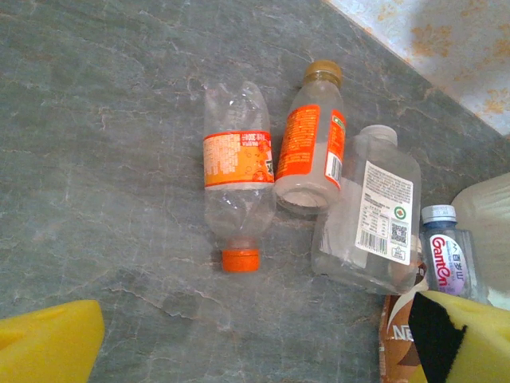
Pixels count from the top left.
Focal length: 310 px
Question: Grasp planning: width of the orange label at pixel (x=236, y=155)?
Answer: About 5.4 cm

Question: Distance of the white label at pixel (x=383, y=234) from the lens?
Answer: About 27.9 cm

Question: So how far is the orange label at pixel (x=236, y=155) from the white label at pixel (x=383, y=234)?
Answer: About 15.0 cm

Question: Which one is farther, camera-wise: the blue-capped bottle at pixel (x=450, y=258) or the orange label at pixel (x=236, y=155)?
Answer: The blue-capped bottle

